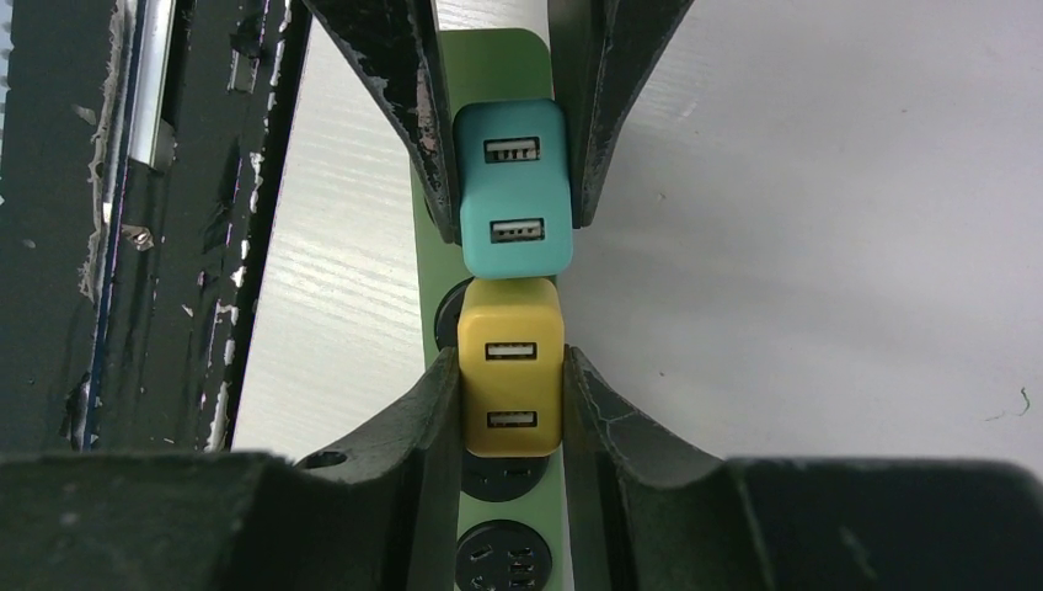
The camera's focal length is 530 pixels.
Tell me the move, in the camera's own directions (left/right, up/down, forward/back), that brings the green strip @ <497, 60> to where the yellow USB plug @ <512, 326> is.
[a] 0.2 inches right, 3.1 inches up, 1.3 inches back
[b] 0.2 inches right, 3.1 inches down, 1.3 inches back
[b]
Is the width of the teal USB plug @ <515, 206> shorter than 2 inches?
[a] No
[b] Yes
[b]
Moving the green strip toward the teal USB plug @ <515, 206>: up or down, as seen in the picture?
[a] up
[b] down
[b]
